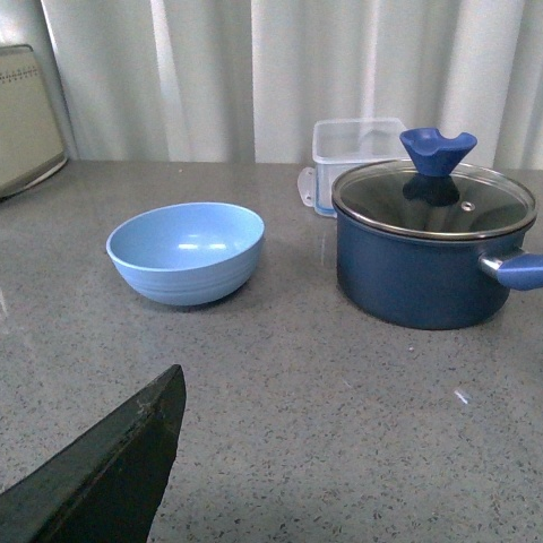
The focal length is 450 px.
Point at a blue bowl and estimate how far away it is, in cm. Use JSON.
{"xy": [183, 253], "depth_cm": 44.8}
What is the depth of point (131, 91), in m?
0.724
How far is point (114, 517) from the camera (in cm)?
7.3
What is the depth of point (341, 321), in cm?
37.8
